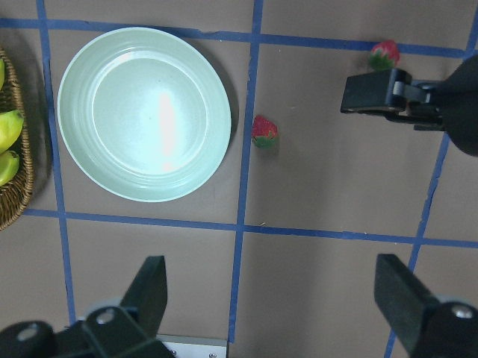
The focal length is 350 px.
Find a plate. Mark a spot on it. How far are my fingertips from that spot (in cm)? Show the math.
Where the fingertips would meet: at (270, 262), depth ~ 15.9 cm
Plate: at (145, 112), depth ~ 41.0 cm
Ahead = object depth - fingertip depth = 41.0 - 15.9 = 25.1 cm
Right of the fingertips ~ -12.9 cm
Down from the fingertips ~ -11.6 cm
Distance = sqrt(ahead**2 + right**2 + down**2) = sqrt(25.1**2 + (-12.9)**2 + (-11.6)**2) = 30.5 cm
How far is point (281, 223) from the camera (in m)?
0.459
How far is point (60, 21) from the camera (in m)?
0.385
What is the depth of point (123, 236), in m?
0.471
